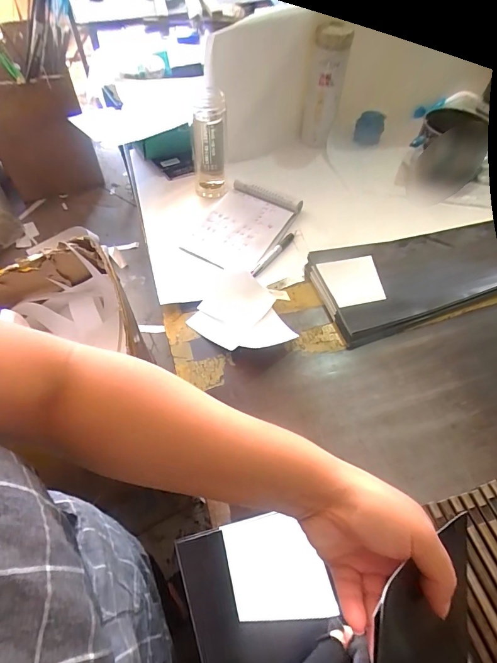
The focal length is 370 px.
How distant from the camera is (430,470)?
43.9 cm

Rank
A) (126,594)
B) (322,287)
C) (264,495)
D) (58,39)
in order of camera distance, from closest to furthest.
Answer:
(264,495), (126,594), (322,287), (58,39)

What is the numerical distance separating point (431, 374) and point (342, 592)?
34.9 cm

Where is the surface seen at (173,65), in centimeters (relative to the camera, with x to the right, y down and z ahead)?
(-23.1, -81.9, 114.0)

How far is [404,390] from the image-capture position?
50.0 cm

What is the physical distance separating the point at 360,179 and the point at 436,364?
44.1cm

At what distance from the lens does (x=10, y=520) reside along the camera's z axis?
17.2cm

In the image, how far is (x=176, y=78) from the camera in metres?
1.019

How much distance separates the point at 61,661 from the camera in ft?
0.561

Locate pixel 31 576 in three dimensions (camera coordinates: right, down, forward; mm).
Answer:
(-99, 112, 169)

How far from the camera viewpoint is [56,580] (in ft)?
0.595

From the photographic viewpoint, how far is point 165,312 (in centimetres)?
57.3

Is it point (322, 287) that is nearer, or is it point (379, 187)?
point (322, 287)

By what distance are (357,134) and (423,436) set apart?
70.0cm

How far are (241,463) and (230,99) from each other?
2.566ft

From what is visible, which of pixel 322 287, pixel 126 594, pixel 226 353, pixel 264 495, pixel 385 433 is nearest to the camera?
pixel 264 495

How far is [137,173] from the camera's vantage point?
846mm

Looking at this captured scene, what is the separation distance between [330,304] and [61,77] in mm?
1991

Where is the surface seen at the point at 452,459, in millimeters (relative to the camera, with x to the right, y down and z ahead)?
(245, 154, 447)

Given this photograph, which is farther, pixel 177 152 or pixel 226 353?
pixel 177 152

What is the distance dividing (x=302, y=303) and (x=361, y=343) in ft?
0.376

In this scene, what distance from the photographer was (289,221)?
2.267 ft

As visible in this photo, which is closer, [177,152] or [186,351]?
[186,351]
